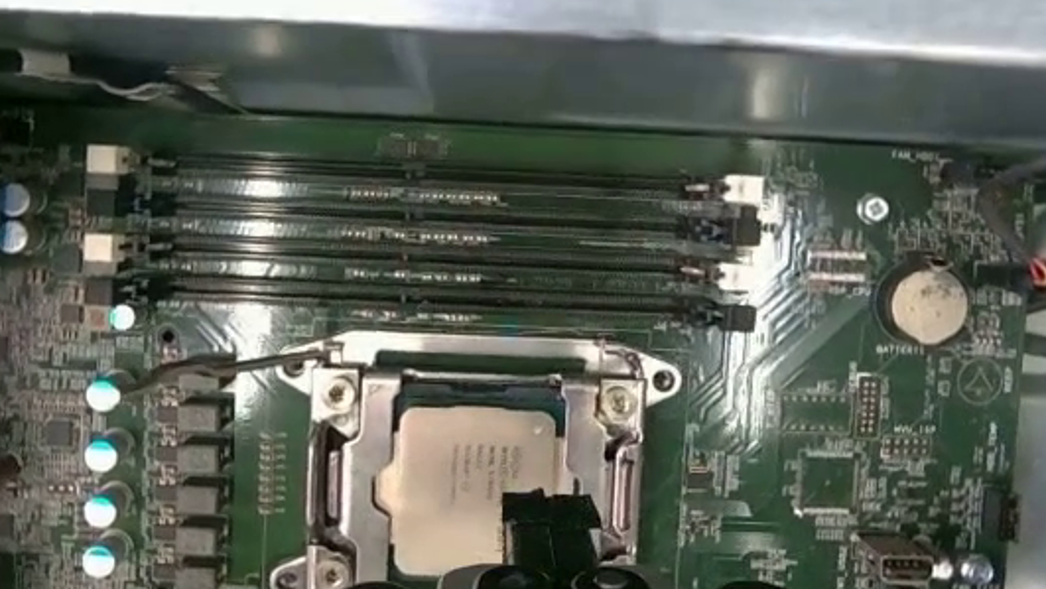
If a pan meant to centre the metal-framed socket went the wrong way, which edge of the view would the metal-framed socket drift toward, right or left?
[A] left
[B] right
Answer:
A
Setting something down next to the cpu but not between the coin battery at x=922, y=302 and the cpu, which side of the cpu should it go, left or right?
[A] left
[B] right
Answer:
A
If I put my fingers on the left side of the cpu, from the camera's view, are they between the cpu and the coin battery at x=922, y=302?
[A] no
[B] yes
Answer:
A
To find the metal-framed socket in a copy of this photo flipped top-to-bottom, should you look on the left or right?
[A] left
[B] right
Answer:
A
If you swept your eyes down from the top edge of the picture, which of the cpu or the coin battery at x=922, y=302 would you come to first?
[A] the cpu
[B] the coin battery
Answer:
B
